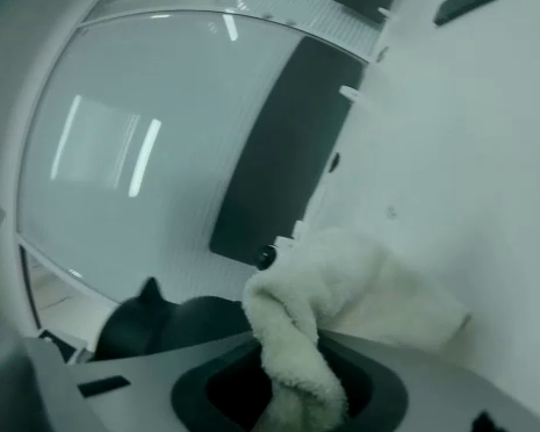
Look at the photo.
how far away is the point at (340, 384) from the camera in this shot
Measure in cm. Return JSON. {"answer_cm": 5.2}
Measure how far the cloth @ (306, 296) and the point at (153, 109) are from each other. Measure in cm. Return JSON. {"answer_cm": 77.6}
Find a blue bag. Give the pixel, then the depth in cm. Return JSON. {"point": null, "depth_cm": null}
